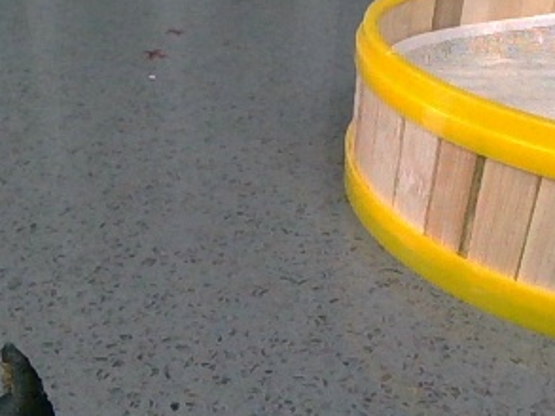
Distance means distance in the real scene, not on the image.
So how far is the spot at pixel (122, 74) from the spot at pixel (362, 110)? No need to be exact. Tell me briefly. Roughly 191 millimetres in a straight line.
So how far is the spot at pixel (137, 154) from the spot at pixel (201, 197)? No need to be exact. Tell me briefly. Roughly 50 millimetres in a straight line.
So how far is the spot at pixel (413, 390) from the spot at pixel (305, 140)? No need to be exact. Tell me briefly. Roughly 170 millimetres in a straight line.
Which is at a greater distance from the camera, the spot at pixel (305, 140) or the spot at pixel (362, 110)? Tell me briefly. Probably the spot at pixel (305, 140).
the depth at the spot at pixel (182, 27)? No need to be exact. Tell me briefly. Around 512 millimetres.
